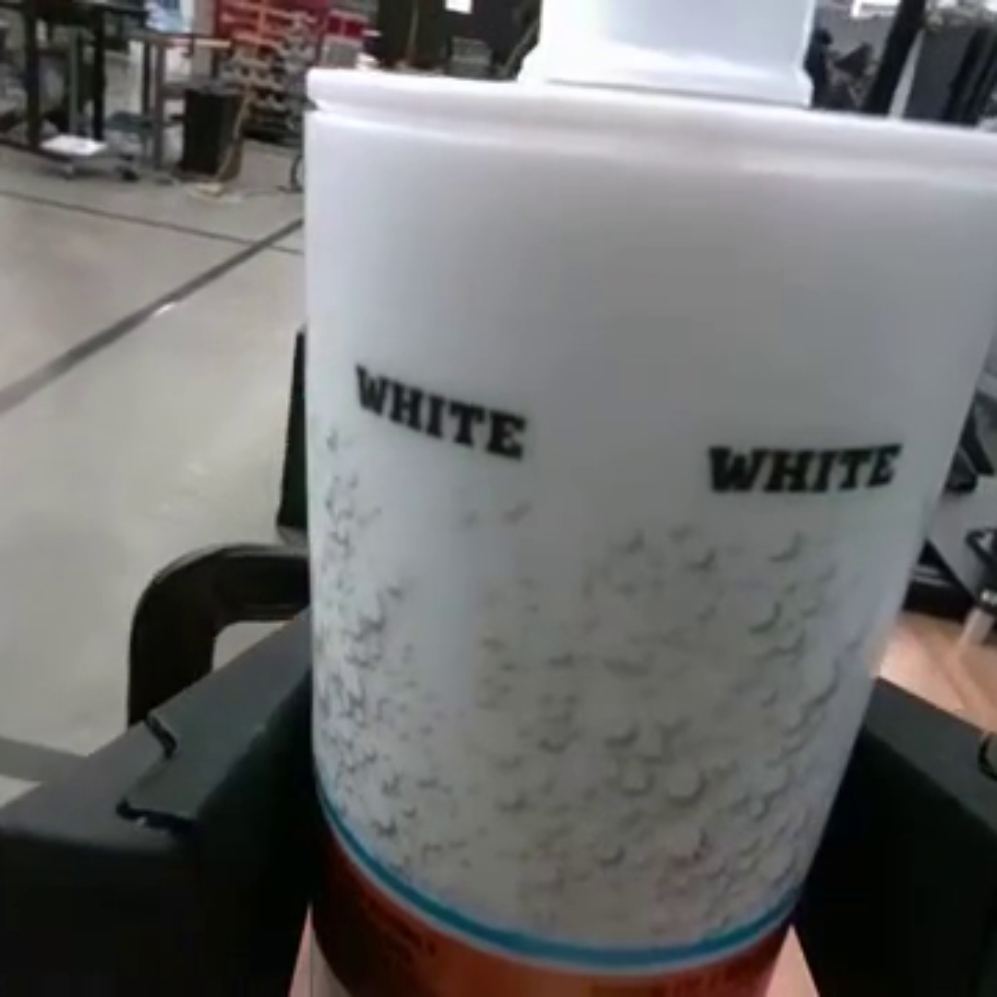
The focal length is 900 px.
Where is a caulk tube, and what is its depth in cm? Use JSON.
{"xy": [666, 275], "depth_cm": 5.0}
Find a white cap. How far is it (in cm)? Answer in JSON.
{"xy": [682, 45], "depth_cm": 5.9}
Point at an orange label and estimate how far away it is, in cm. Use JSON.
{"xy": [394, 956], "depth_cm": 7.5}
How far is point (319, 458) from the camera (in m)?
0.069
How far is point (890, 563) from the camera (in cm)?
6.3
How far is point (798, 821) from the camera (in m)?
0.071
